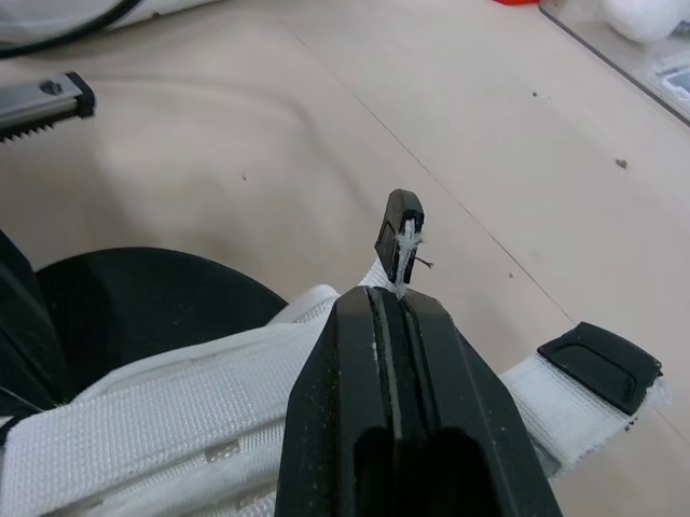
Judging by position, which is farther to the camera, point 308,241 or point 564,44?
point 564,44

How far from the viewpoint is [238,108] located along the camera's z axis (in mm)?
210

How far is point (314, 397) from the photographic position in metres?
0.064

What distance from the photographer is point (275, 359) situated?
9.6 cm

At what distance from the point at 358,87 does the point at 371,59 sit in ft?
0.101

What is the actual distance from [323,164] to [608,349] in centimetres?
14.1

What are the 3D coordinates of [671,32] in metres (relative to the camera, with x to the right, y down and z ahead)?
(0.235, -0.164, 0.301)

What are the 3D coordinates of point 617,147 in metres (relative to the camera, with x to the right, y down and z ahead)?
(0.160, -0.066, 0.245)

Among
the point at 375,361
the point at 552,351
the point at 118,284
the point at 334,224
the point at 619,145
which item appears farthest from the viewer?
the point at 619,145

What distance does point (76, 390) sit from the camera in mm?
109

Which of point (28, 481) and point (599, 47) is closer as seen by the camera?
point (28, 481)

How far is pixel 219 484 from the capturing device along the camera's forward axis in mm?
76

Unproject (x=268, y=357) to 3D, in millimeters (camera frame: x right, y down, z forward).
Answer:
(-18, 22, 97)

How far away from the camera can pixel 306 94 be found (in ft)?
0.739

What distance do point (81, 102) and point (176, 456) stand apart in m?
0.112

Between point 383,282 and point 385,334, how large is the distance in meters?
0.023

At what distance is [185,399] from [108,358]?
49 mm

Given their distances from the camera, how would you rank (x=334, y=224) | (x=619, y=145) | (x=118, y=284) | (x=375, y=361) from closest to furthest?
(x=375, y=361)
(x=118, y=284)
(x=334, y=224)
(x=619, y=145)

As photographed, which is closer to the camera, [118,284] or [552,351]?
[552,351]

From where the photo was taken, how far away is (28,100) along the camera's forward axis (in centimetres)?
12.2

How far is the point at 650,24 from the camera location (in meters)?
0.294

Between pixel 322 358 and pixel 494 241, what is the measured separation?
13.8 centimetres

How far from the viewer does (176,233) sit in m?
0.163
